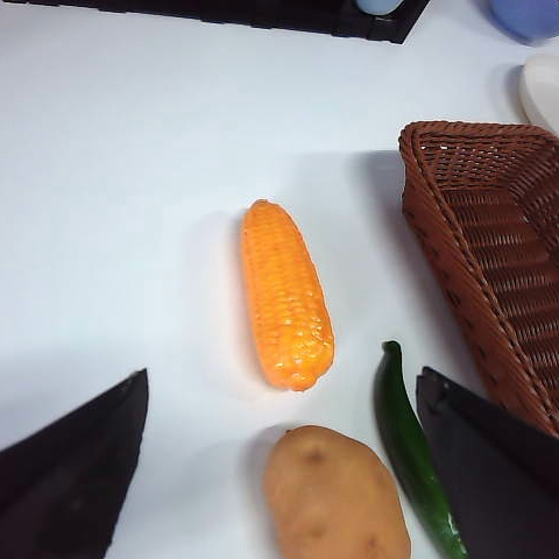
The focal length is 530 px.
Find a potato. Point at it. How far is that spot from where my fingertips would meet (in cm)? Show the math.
Where the fingertips would meet: pixel (283, 387), depth ≈ 13.3 cm
Potato: pixel (330, 492), depth ≈ 24.7 cm
Forward = object depth − fingertip depth = 24.7 − 13.3 = 11.4 cm
Right of the fingertips ≈ 2.2 cm
Down from the fingertips ≈ 7.2 cm
Distance = √(forward² + right² + down²) = √(11.4² + 2.2² + 7.2²) = 13.7 cm
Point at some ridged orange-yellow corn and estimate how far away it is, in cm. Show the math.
Pixel: (294, 338)
Edge pixels: (248, 302), (321, 287)
Apparent size = √((321 − 248)² + (302 − 287)²) = 75 px
Real size ≈ 4.7 cm
Depth = focal length × real size / apparent size = 530 × 4.7 / 75 = 33.2 cm
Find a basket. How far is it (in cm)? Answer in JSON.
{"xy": [543, 276], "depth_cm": 43.8}
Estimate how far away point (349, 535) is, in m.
0.24
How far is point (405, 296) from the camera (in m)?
0.42
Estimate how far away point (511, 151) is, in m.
0.45
